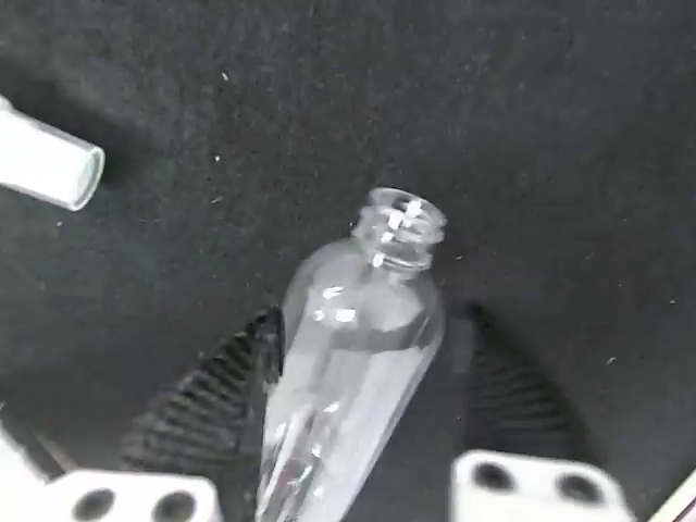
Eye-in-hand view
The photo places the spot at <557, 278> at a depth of 5.8 in.
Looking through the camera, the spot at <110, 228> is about 5.6 in away.
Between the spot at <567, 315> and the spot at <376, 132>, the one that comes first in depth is the spot at <376, 132>.
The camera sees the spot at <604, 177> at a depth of 5.2 in.
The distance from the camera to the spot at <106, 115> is 5.0 in.
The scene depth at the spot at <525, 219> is 5.4 in.
